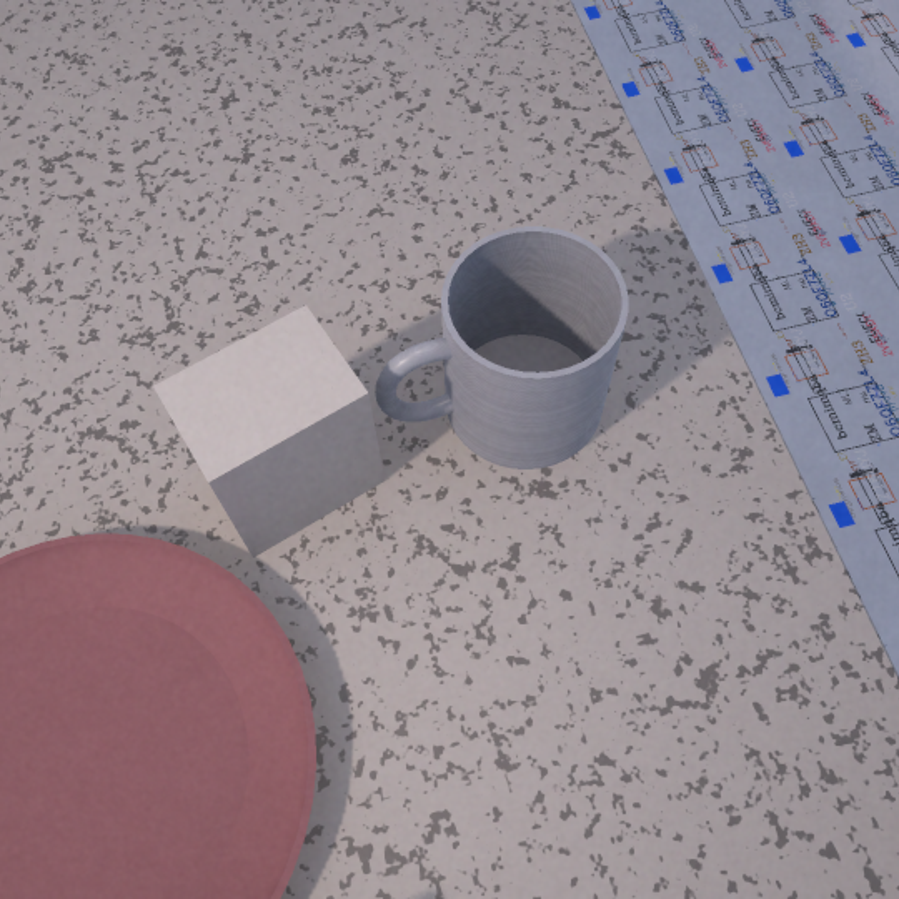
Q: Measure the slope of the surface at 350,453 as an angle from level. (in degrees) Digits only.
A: 90
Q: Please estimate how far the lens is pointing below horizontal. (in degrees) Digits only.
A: 63
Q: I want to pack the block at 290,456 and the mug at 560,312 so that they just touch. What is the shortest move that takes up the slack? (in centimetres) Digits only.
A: 1.0
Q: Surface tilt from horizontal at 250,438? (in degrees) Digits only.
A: 0
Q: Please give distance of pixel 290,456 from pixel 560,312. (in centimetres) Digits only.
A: 16.8
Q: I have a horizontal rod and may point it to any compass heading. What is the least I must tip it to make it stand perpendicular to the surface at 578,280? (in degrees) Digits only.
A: 0
